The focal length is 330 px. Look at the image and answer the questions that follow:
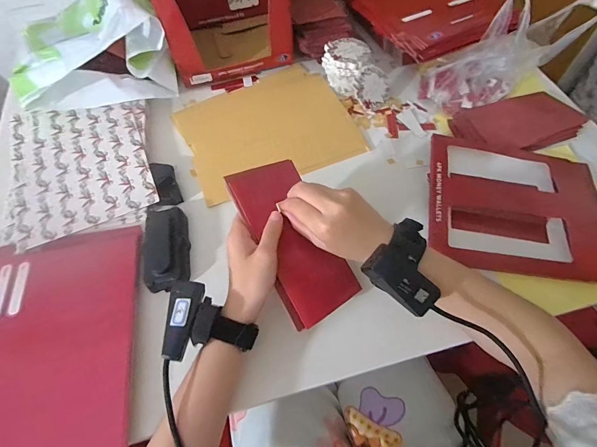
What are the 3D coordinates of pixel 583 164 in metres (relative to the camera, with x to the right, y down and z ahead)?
(0.420, -0.088, 0.484)

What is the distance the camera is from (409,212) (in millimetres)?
455

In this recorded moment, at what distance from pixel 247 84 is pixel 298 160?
192mm

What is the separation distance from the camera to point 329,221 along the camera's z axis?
310 millimetres

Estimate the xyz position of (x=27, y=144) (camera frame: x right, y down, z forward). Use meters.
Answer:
(-0.399, -0.116, 0.503)

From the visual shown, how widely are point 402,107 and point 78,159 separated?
0.51 metres

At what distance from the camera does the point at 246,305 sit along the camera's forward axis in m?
0.32

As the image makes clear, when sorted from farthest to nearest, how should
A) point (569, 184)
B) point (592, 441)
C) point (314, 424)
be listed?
point (569, 184)
point (314, 424)
point (592, 441)

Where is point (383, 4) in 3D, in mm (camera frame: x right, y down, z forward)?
(151, -386, 588)

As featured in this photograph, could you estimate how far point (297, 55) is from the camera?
1.945 feet

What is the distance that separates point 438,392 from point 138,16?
671mm

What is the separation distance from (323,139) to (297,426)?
1.351ft

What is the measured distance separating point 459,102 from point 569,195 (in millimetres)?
212

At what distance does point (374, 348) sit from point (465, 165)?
0.29 m

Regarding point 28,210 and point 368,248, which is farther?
point 28,210

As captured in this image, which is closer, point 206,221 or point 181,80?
point 206,221

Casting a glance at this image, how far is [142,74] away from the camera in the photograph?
20.07 inches

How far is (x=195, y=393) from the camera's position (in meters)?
0.30

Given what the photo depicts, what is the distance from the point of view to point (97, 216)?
17.41 inches

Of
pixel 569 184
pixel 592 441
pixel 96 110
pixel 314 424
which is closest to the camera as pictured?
pixel 592 441

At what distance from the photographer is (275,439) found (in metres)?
0.40

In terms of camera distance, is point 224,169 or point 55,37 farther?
point 55,37

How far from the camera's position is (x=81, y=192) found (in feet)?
1.51
